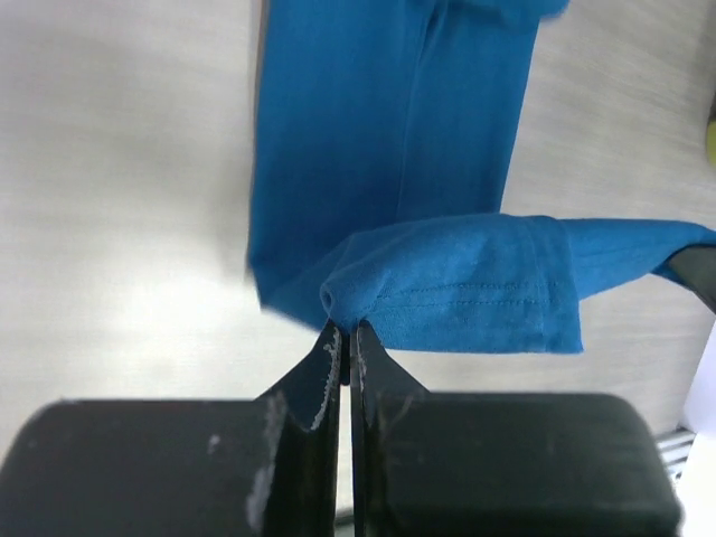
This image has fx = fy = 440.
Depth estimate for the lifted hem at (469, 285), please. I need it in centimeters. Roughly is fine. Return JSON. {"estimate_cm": 17}
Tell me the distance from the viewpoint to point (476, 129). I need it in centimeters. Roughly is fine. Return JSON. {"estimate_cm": 33}
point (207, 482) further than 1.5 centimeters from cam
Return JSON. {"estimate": true}
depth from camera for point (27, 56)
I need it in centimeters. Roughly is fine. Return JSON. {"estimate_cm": 20}
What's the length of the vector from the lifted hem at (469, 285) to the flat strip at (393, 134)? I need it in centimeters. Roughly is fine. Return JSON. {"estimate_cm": 16}
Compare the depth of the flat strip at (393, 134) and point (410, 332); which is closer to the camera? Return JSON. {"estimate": "point (410, 332)"}
